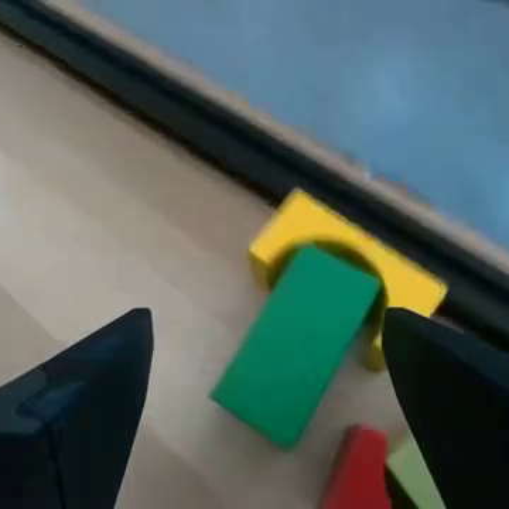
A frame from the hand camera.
After an up-down flip of the picture, where would the green block located at (277,375) sit relative to the red block located at (357,487): right or left? Left.
Relative to the red block located at (357,487), is the camera's pointing error a leftward one? Yes.
If the photo were read like a map with north at the top, which of the yellow block located at (306,224) or the green block located at (277,375) would be further north? The yellow block.
